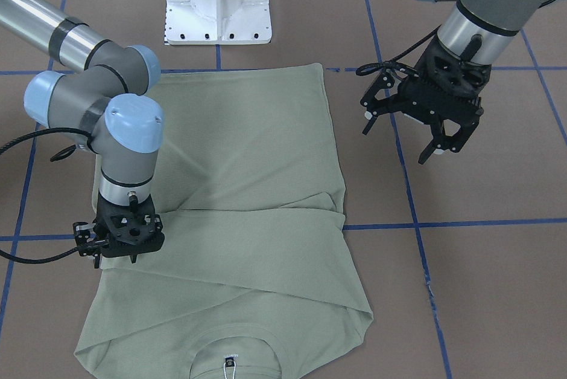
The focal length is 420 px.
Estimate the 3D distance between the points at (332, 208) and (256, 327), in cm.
27.1
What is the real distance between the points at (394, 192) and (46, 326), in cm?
72.6
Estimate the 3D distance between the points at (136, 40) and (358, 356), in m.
0.857
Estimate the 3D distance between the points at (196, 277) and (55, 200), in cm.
33.1
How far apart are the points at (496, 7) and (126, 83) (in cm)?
48.8
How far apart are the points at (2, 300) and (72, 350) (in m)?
0.166
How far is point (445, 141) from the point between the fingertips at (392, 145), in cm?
7.5
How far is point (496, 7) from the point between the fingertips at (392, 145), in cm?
23.8
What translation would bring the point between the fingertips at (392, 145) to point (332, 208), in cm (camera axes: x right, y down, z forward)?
-4.9, 11.1, 21.1
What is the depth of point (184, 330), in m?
0.752
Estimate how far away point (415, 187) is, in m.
0.890
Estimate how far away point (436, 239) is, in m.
0.848
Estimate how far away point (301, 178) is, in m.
0.885
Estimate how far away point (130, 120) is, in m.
0.517
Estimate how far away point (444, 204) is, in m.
0.881
